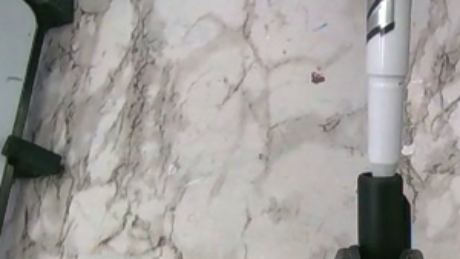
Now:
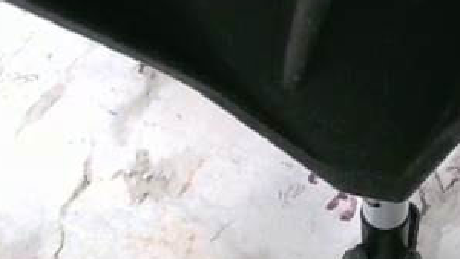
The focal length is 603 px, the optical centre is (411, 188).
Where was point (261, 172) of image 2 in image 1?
[332, 194]
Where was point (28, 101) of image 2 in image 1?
[209, 186]
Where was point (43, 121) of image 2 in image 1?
[220, 194]
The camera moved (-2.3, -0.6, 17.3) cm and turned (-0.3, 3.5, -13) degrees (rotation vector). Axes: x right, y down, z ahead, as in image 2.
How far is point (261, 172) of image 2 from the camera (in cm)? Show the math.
Same point in image 1: (332, 194)
Lens distortion: small
Without the rotation = (332, 194) rotated by (0.3, -3.5, 13) degrees = (296, 169)
Shift in x = 296 - 261 = 35 px
Pixels from centre = 296 - 411 = -115 px
Depth = (focal length * move right - pixels from centre * move ahead) / shift = (603 * (-2.3) - (-115) * 17.3) / 35 = (-1386.9 - (-1989.5)) / 35 = 602.6 / 35 = 17.2 cm
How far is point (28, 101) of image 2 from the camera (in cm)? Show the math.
Same point in image 1: (209, 186)
Lens distortion: too large to triangulate
Estimated depth: about 18.2 cm
